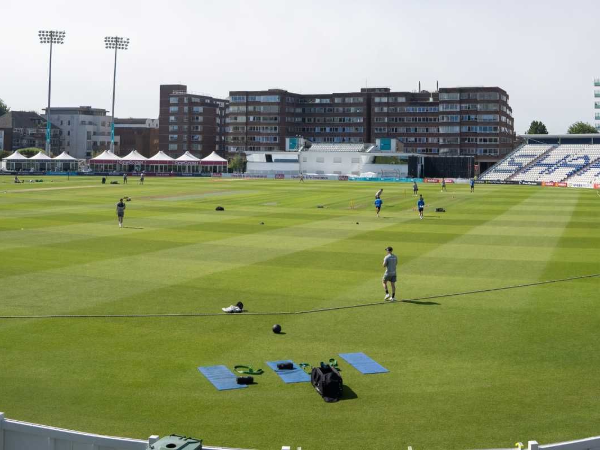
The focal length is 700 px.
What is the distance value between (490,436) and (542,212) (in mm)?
47082

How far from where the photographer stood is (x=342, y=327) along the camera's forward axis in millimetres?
18459

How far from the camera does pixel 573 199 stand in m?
71.4

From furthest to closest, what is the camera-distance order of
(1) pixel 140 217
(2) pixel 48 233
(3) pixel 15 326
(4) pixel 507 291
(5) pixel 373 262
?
(1) pixel 140 217 > (2) pixel 48 233 > (5) pixel 373 262 > (4) pixel 507 291 > (3) pixel 15 326

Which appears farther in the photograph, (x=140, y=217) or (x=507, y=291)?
(x=140, y=217)

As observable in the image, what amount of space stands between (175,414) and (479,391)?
5.70 metres

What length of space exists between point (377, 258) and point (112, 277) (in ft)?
36.6

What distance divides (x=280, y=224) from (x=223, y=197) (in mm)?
26759

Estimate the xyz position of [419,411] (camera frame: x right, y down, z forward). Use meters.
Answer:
(2.14, 3.32, 12.26)

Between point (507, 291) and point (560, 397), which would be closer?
point (560, 397)

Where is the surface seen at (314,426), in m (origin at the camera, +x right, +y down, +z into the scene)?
(0.26, 3.38, 11.73)

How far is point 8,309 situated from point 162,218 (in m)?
27.6

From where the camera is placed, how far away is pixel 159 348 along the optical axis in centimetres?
1651

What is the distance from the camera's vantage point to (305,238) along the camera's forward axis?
122 ft

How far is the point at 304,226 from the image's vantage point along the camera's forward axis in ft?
142

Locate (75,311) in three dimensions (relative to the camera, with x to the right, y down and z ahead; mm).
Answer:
(-6232, 2432, 20171)

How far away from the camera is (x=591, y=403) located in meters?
12.4

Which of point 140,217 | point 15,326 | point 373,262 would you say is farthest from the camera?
point 140,217

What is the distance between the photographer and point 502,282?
24.7 metres

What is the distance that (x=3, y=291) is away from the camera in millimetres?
22847

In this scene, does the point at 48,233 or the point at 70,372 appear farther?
the point at 48,233

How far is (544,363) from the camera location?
49.0 ft

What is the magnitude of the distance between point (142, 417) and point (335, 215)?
40.1 meters
